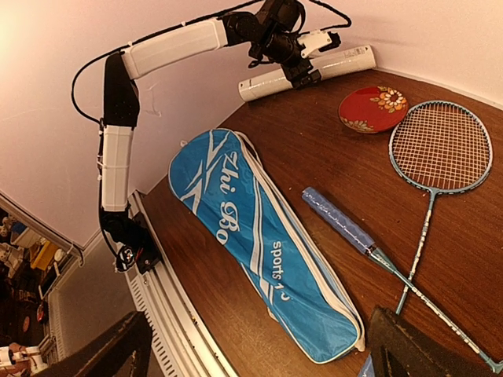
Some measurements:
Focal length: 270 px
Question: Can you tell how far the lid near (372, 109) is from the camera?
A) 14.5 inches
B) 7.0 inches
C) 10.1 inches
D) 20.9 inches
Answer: D

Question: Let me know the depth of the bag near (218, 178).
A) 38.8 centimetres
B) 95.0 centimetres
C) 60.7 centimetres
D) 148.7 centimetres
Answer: C

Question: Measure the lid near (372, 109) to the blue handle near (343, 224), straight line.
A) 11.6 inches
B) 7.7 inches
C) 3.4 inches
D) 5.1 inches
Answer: A

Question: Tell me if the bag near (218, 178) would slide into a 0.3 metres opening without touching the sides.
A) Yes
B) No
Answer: A

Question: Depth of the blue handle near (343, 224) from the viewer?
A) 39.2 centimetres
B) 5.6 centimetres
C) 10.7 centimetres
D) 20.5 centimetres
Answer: A

